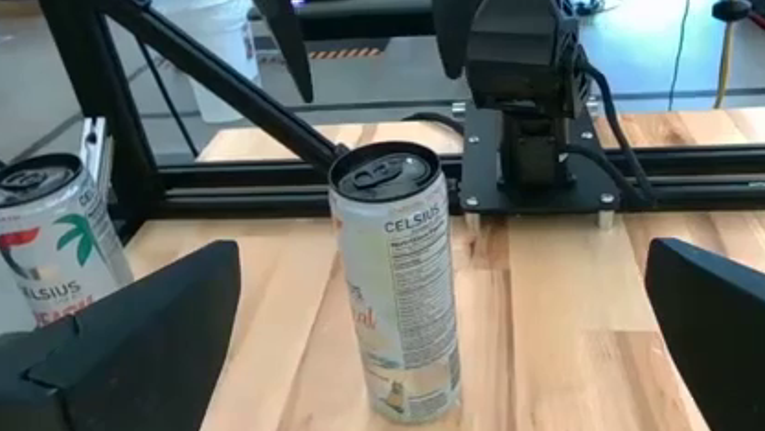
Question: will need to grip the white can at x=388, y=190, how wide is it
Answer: Looks like 2.0 inches.

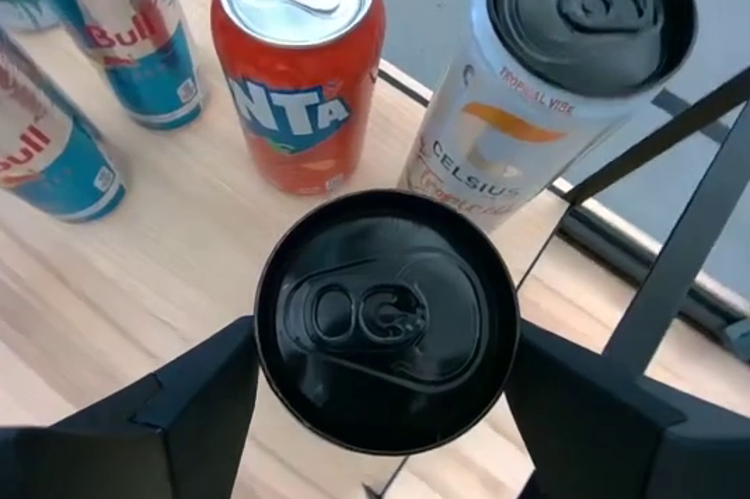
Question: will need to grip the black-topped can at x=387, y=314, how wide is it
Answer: Looks like 2.2 inches.

